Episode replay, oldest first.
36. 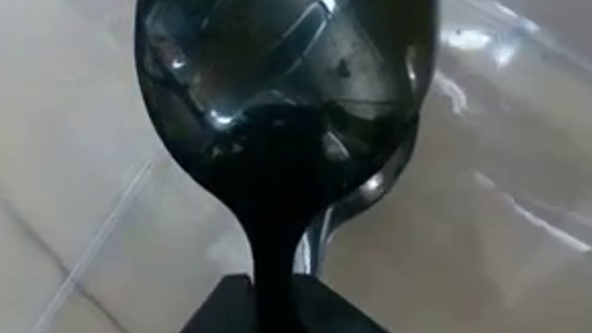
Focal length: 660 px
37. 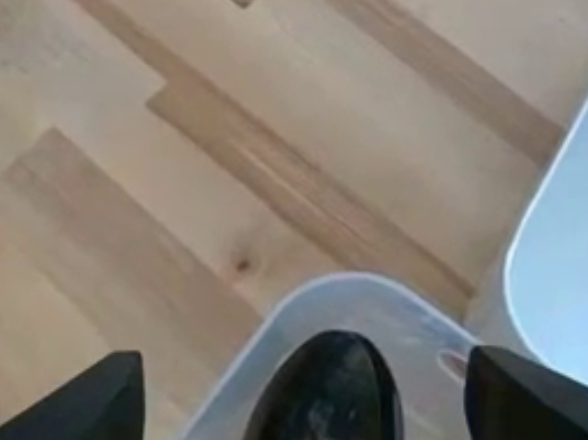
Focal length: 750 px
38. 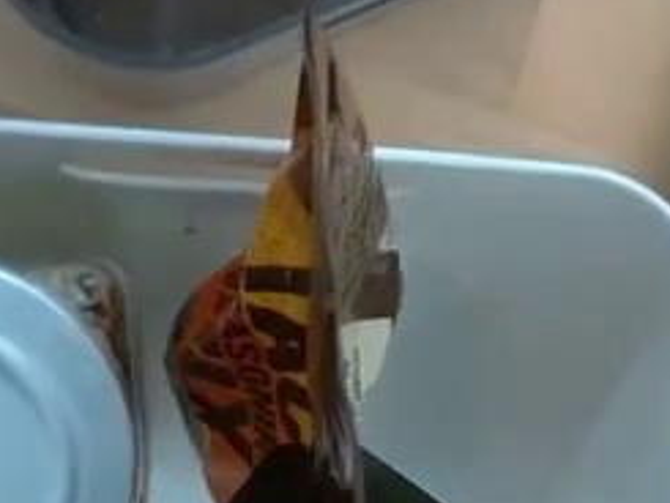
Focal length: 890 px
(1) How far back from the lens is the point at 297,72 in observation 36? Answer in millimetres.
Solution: The point at 297,72 in observation 36 appears at a camera distance of 93 millimeters.
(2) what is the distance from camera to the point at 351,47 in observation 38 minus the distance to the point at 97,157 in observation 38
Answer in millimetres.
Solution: Subtracting the depth of the point at 97,157 in observation 38 from that of the point at 351,47 in observation 38 gives 87 millimeters.
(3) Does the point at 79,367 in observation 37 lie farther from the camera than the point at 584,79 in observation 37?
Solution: no
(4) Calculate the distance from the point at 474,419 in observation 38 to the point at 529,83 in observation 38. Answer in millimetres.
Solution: The 3D distance between the point at 474,419 in observation 38 and the point at 529,83 in observation 38 comes to 81 millimeters.
